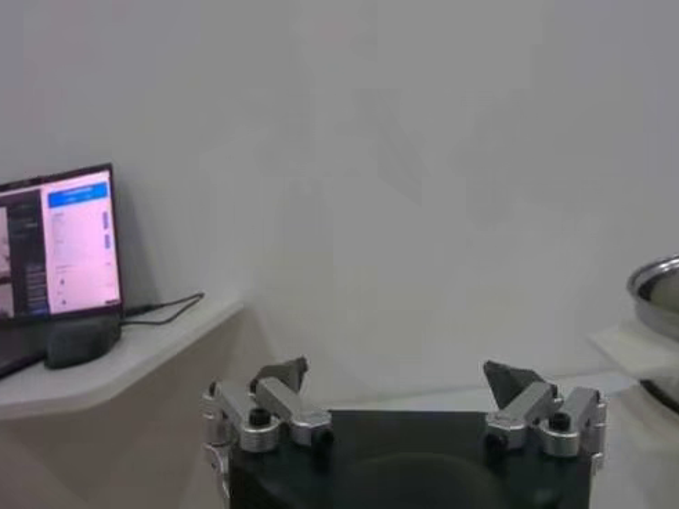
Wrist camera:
Q1. Estimate depth: the surface at column 418, row 123. I need it in inches.
A1. 26.3

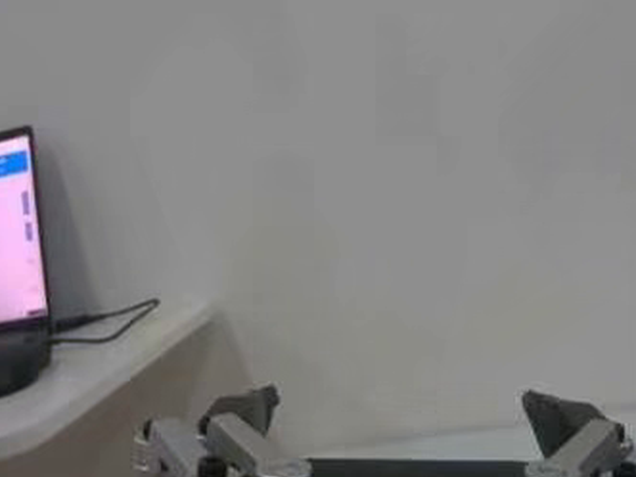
Q2. Estimate depth: the surface at column 514, row 94. I need it in inches.
A2. 26.0

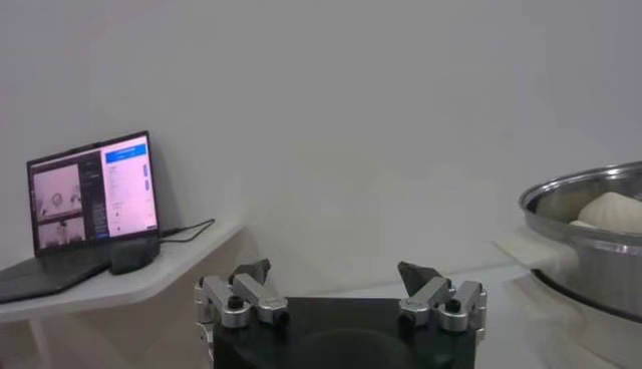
Q3. Estimate depth: the surface at column 191, row 53. I need it in inches.
A3. 28.9

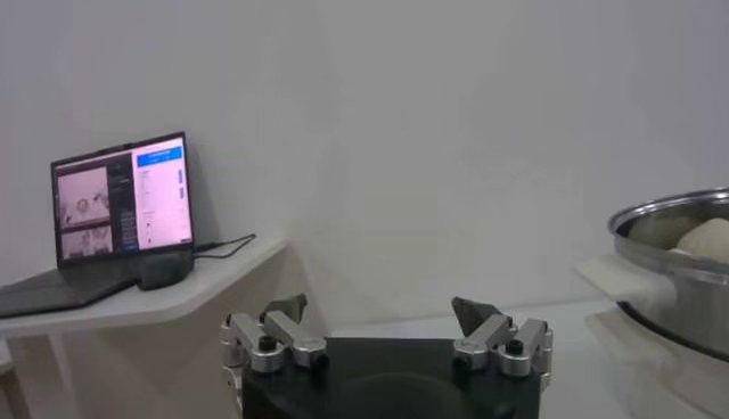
Q4. Estimate depth: the surface at column 352, row 70. I need it in inches.
A4. 27.4

